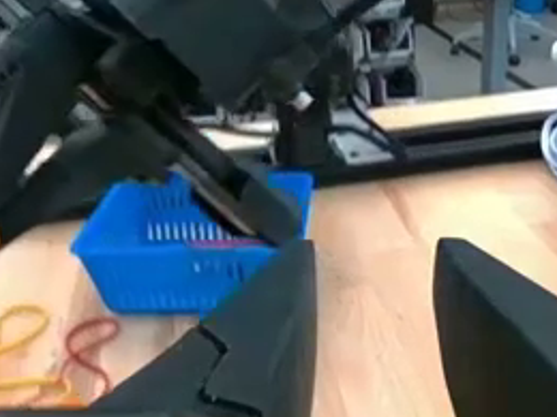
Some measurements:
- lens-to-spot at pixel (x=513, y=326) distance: 7 centimeters.
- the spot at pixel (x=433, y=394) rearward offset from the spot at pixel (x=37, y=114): 16 centimeters.
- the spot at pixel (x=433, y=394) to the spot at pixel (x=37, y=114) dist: 27 centimeters.
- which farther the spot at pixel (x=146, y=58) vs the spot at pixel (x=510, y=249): The spot at pixel (x=510, y=249).
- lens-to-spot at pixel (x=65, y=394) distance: 42 centimeters.
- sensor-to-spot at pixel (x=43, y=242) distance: 59 centimeters.
